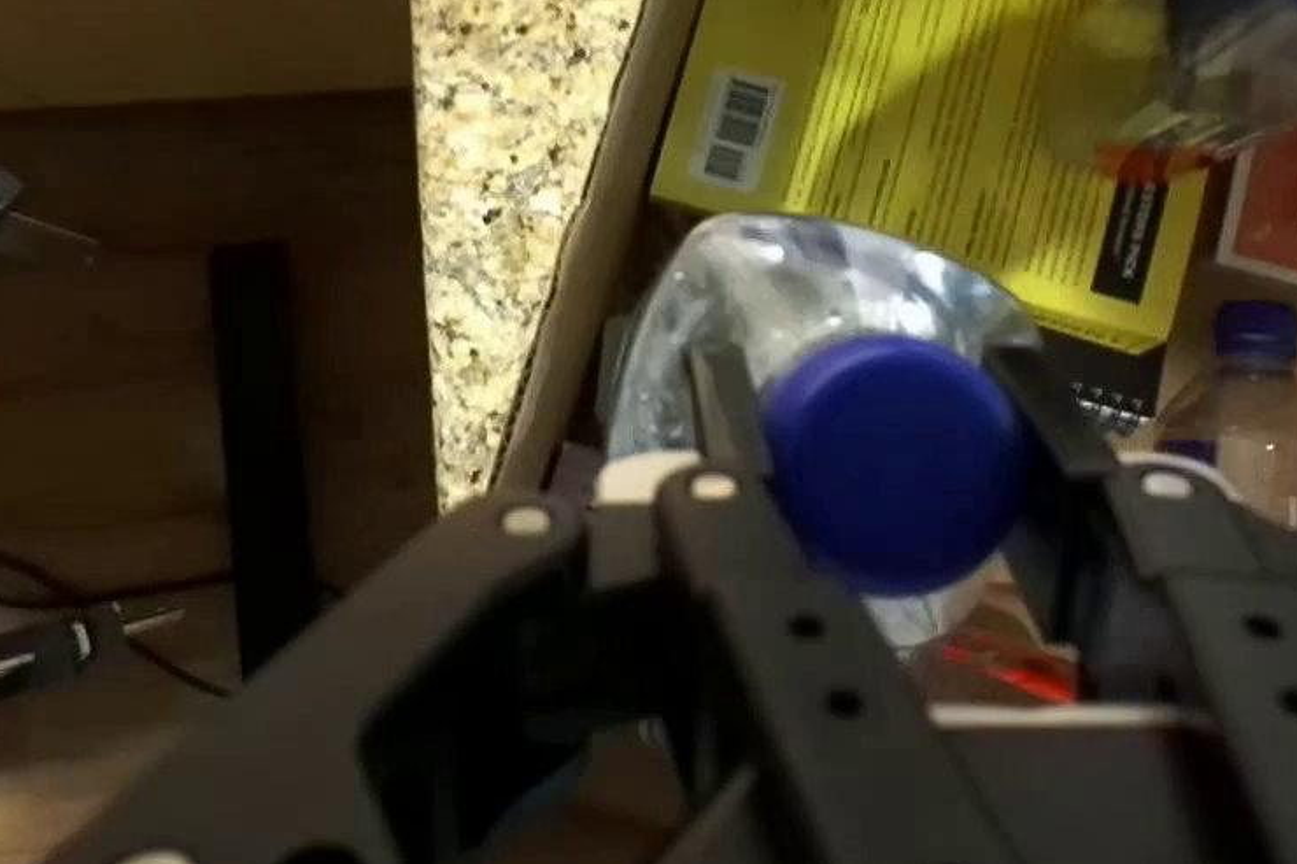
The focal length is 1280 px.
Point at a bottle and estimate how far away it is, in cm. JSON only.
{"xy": [1215, 53], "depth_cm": 37.7}
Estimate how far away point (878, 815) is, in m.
0.076
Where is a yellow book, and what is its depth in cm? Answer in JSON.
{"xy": [887, 18], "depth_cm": 50.4}
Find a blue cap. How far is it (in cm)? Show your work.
Position in the image: (894, 433)
Edge pixels: (876, 335), (923, 592)
Span in the image = √((923 − 876)² + (592 − 335)²) = 261 px
Real span ≈ 3.1 cm
Distance from the camera = focal length × real span / span in the image = 1280 × 3.1 / 261 = 15.2 cm
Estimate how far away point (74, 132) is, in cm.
139.4
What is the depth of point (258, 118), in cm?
140.1
